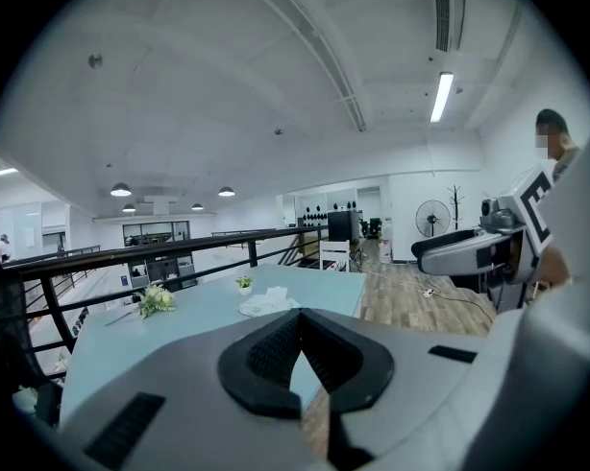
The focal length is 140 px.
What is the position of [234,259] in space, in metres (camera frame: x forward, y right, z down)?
(5.392, -2.343, 0.940)

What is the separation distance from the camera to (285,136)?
3395 millimetres

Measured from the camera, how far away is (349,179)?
335.2 centimetres

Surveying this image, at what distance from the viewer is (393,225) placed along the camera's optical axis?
3001 mm

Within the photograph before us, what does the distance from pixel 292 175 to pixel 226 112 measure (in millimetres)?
2366

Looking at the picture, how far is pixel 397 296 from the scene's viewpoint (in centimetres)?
167.9

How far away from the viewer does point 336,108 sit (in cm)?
236.3

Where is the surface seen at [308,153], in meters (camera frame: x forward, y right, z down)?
(3.712, 0.383, -2.285)

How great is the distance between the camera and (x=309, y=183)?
3856 millimetres

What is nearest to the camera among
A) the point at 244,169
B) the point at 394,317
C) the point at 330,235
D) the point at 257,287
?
the point at 257,287

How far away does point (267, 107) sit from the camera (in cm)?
232.6

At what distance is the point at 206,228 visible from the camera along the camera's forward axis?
18.937ft

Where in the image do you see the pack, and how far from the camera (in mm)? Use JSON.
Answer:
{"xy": [269, 300], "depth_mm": 475}

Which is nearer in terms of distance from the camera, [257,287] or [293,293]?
[293,293]

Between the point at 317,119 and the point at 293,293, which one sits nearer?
the point at 293,293

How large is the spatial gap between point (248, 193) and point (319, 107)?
3.58 meters

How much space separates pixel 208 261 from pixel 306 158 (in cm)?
585.3

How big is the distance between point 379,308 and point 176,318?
1935 mm
